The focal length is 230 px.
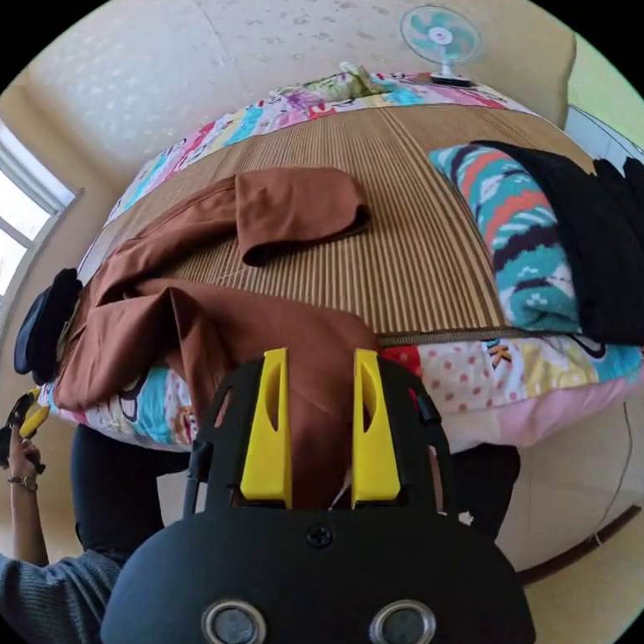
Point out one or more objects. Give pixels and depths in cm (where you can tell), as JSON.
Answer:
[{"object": "patchwork cover", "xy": [502, 374], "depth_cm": 21.4}, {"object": "dark garment", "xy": [625, 242]}, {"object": "striped teal pillow", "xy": [512, 234], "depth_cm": 22.7}, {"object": "brown pants", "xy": [196, 284]}, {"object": "mat", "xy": [409, 225], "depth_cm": 35.5}, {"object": "small fan", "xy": [440, 37]}]

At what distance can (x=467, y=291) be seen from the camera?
10.96 inches

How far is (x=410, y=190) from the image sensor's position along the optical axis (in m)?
0.40

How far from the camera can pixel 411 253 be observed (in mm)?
329

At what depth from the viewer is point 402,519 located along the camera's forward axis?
0.133 ft

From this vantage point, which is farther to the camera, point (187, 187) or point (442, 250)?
point (187, 187)

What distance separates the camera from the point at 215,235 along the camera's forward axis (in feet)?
1.50

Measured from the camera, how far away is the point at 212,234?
45.1cm

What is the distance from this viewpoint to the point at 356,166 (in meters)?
0.48

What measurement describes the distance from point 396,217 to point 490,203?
0.516ft

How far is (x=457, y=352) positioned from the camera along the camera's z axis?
9.44 inches

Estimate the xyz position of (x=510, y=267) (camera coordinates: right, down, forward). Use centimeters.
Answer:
(23.1, -7.6, 22.9)

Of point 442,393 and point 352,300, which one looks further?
point 352,300

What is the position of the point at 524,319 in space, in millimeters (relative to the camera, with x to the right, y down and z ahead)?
(239, -13, 213)

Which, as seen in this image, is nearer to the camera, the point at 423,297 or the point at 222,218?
the point at 423,297

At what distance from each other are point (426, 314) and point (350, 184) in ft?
1.00

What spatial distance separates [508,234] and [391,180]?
0.28 m

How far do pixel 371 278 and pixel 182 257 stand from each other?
431mm
